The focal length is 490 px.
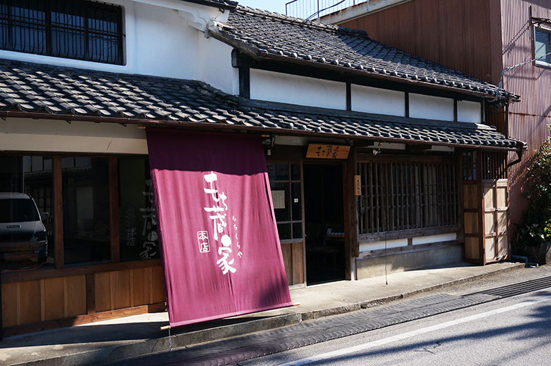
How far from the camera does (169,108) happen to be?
24.9 feet

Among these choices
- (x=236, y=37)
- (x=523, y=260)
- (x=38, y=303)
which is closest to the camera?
(x=38, y=303)

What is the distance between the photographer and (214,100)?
8805 millimetres

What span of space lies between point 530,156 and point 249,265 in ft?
35.1

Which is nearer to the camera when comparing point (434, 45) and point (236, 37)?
point (236, 37)

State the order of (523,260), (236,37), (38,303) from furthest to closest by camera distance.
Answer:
1. (523,260)
2. (236,37)
3. (38,303)

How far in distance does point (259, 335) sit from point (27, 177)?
14.2 ft

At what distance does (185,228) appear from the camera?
7445 mm

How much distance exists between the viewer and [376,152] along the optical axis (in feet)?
36.2

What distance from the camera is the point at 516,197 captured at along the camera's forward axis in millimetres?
14188

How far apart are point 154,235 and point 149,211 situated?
1.43 ft

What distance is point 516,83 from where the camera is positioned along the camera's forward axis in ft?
47.2

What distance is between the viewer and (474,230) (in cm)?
1315

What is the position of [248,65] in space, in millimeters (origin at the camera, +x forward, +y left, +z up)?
(9406, 514, 2288)

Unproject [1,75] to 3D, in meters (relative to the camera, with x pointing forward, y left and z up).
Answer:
(7.18, 4.05, 1.59)

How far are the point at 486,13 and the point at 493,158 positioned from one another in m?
4.32

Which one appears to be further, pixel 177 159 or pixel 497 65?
pixel 497 65

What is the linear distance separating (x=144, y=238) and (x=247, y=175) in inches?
83.3

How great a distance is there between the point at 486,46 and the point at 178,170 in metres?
10.8

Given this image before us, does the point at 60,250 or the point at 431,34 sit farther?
the point at 431,34

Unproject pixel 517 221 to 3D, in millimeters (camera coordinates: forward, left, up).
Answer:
(14180, -7068, -1136)

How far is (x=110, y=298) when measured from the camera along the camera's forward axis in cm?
797

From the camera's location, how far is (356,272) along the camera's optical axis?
36.7ft
